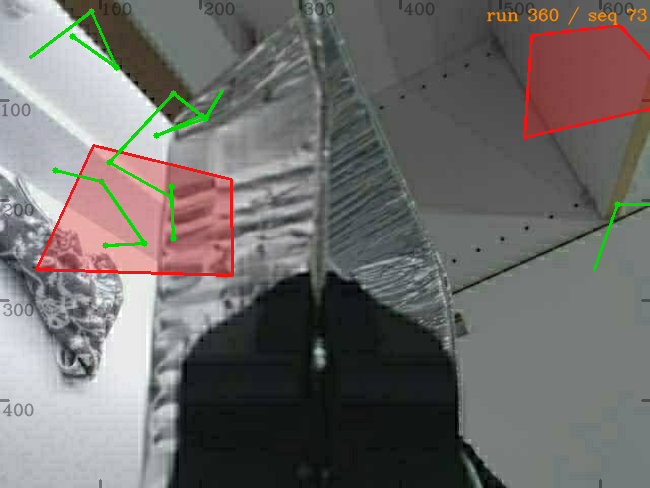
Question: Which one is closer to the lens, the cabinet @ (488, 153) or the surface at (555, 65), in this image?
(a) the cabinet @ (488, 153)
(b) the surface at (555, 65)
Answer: (b)

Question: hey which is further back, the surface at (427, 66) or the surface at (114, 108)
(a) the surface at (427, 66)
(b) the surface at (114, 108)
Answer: (a)

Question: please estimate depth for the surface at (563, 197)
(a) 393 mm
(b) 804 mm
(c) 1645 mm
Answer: (b)

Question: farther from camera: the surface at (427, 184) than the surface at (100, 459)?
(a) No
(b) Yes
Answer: (b)

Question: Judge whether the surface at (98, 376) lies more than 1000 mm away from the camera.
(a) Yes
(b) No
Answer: (b)

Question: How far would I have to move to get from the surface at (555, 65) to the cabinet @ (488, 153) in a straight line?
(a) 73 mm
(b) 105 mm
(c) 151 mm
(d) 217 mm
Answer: (c)

